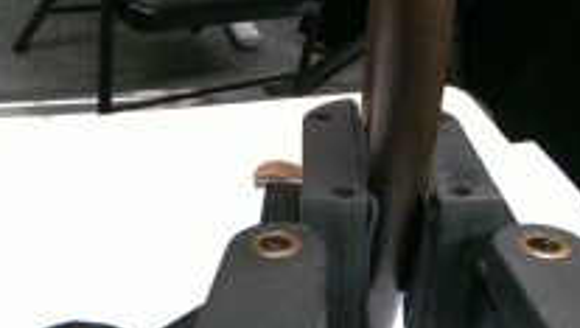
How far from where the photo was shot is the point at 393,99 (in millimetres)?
81

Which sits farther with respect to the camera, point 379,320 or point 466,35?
point 466,35

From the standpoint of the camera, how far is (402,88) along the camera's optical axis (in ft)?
0.261

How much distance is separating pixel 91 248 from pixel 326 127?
0.846ft

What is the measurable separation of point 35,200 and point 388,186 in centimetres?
30.2

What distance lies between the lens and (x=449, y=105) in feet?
1.857

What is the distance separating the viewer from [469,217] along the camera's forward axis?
0.082 metres

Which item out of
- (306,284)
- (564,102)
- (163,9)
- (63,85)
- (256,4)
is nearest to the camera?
(306,284)

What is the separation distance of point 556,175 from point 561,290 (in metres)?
0.489

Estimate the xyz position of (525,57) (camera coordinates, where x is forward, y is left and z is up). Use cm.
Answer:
(126.4, -50.6, 22.8)

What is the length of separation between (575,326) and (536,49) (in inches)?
50.98

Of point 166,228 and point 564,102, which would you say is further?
point 564,102

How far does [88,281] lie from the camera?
12.64 inches

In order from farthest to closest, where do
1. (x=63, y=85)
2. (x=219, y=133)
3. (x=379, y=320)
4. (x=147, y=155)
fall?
(x=63, y=85), (x=219, y=133), (x=147, y=155), (x=379, y=320)

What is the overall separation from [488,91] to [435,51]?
1369 mm

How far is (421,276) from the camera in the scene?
0.088 meters

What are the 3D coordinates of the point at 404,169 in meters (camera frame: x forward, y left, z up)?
(0.084, -0.016, -0.001)

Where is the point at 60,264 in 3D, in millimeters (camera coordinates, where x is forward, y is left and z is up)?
(323, 117, -52)

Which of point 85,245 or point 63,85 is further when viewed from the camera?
point 63,85

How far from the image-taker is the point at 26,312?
300 mm

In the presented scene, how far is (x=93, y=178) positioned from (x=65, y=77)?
3.351ft

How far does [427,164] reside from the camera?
0.278 ft

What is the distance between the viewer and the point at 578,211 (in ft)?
1.594
